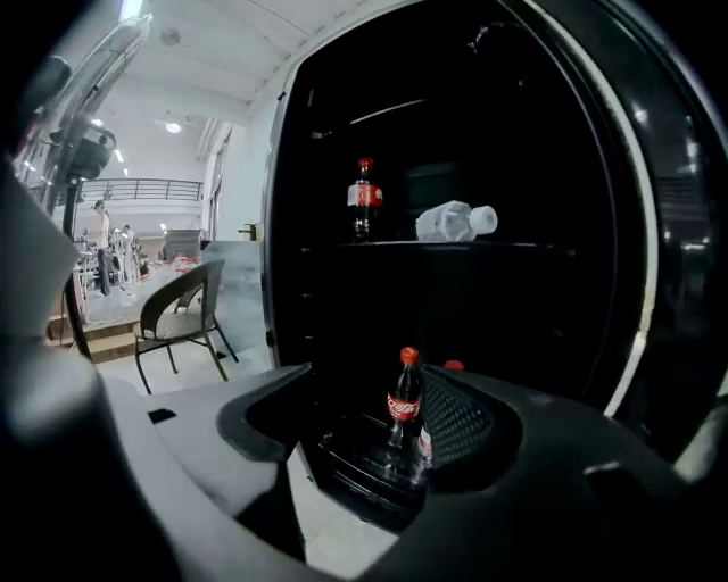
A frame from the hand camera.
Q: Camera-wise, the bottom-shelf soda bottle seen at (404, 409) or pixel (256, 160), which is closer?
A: the bottom-shelf soda bottle seen at (404, 409)
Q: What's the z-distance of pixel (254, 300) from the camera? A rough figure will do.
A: 1219 millimetres
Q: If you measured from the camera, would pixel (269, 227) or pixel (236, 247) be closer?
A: pixel (269, 227)
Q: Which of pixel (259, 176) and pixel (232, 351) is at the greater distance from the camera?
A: pixel (259, 176)
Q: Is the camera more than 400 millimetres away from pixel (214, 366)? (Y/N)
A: Y
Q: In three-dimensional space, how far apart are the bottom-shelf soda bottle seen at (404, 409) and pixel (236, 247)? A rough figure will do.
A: 1385 millimetres
